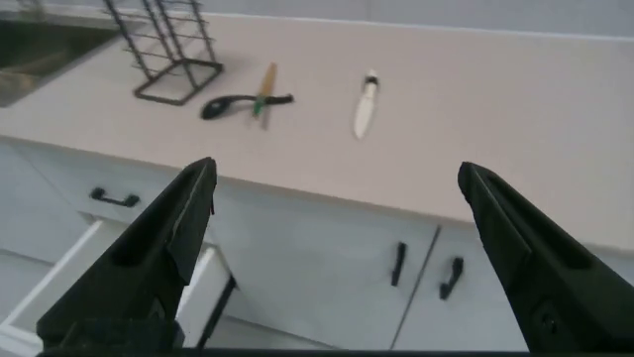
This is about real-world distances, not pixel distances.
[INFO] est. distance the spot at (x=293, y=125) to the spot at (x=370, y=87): 7.4 inches.
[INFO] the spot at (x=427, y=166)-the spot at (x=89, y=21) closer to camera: The spot at (x=427, y=166).
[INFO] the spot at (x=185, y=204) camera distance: 3.8 inches.
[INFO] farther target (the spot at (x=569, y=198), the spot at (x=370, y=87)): The spot at (x=370, y=87).
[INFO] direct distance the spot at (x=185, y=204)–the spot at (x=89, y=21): 46.0 inches.
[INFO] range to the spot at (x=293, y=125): 22.7 inches.
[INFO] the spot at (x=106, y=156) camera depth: 20.4 inches.
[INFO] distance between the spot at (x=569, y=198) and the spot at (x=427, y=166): 7.7 inches.
